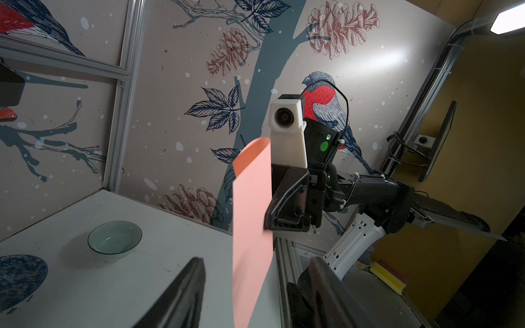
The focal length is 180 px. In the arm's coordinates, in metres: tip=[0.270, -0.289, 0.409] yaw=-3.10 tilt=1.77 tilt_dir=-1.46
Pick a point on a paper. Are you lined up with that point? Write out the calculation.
Paper: at (252, 163)
Going straight down, the gripper lands: below the picture
Offset right in the picture ≈ -0.017 m
Offset up in the picture ≈ 0.029 m
Picture right, in the arm's axes = (cos(yaw), sin(yaw)) = (cos(-3.10), sin(-3.10)) = (-0.999, -0.042)
Picture up, in the arm's axes = (-sin(yaw), cos(yaw)) = (0.042, -0.999)
Move = offset right × picture right + offset up × picture up = -0.017 × (-0.999, -0.042) + 0.029 × (0.042, -0.999) = (0.018, -0.028) m
New position = tip + move = (0.270, -0.289) + (0.018, -0.028) = (0.288, -0.317) m
Length of the move = √(0.018² + (-0.028)²) = 0.033 m
Lined up (within 0.02 m)? 0.033 ≥ 0.02, so no
